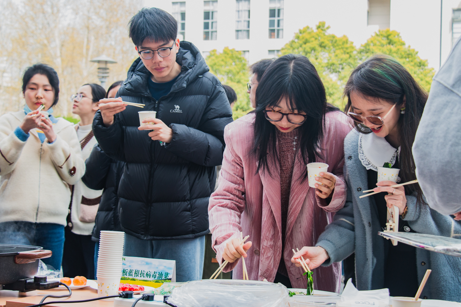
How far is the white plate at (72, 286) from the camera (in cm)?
160.1
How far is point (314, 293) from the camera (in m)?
1.36
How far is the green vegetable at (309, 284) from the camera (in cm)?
130.2
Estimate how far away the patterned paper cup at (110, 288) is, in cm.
140.5
